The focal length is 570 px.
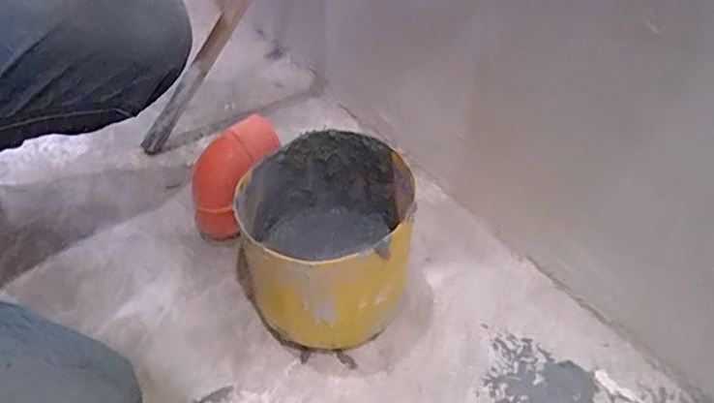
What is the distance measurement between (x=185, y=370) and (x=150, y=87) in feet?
0.897

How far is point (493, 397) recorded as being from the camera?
55.8cm

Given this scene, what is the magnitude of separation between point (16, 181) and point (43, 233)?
0.351ft

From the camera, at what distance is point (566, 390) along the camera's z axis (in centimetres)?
56.8

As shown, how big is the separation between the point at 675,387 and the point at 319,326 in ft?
1.180

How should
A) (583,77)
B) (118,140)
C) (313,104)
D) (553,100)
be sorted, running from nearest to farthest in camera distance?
(583,77) < (553,100) < (118,140) < (313,104)

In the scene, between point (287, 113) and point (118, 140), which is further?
point (287, 113)

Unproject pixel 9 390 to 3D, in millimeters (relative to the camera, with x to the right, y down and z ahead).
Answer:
(-134, 73, 218)

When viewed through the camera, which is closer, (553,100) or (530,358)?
(553,100)

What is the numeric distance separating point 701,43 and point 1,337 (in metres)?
0.444

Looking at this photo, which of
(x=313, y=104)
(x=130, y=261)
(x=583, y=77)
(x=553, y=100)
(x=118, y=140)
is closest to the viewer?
(x=583, y=77)

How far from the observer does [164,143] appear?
0.772 meters

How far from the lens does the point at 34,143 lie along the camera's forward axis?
75.6 centimetres

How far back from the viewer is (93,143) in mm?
774

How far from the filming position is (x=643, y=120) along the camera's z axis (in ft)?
1.655

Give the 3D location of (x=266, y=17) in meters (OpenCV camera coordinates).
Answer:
(-0.145, -0.294, 0.911)

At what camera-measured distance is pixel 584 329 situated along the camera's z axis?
0.604 meters

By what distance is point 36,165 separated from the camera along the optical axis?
742 mm

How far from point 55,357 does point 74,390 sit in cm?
1.7

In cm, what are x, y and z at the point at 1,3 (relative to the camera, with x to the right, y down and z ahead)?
(-26.2, -14.6, 41.8)

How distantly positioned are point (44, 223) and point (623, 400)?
2.186 ft

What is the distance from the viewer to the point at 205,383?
55.2cm

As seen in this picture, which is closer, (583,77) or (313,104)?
(583,77)
